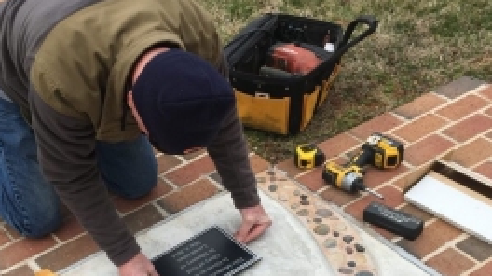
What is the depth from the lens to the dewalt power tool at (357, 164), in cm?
298.4
